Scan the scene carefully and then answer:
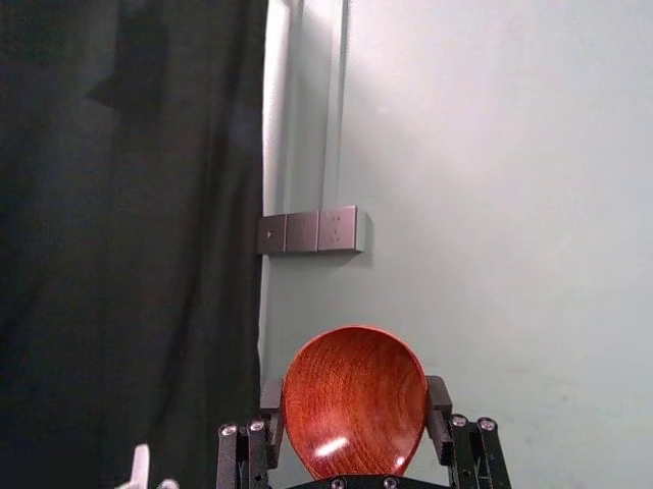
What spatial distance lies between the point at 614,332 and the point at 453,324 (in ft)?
0.737

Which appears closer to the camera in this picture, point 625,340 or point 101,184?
point 625,340

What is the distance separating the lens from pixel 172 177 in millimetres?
846

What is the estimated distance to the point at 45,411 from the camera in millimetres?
686

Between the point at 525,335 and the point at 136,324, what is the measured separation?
0.697 meters

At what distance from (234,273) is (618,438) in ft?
2.366

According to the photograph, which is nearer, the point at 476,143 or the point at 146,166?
the point at 476,143

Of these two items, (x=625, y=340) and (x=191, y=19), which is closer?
(x=625, y=340)

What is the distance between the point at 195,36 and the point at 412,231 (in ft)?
2.160

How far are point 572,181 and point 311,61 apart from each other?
637 mm

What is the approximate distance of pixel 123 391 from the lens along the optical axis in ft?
2.504

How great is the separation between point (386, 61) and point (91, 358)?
0.819m

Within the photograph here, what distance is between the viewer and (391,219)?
0.773m

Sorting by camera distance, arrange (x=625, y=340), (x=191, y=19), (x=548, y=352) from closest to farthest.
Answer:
(x=625, y=340)
(x=548, y=352)
(x=191, y=19)

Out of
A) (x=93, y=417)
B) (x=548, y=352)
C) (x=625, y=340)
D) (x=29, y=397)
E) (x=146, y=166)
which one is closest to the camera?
(x=625, y=340)

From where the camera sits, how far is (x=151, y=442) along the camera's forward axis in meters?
0.783

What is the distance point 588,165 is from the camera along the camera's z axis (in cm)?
60.3

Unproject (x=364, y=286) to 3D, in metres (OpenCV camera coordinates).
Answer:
(0.076, 0.081, 0.785)

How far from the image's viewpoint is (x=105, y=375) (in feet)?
2.446

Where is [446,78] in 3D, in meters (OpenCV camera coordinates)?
(0.227, -0.314, 0.753)

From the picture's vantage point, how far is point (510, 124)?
0.674 metres

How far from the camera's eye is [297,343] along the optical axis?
85.6cm

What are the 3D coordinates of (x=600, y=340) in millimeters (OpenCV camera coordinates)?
(389, 136, 563)
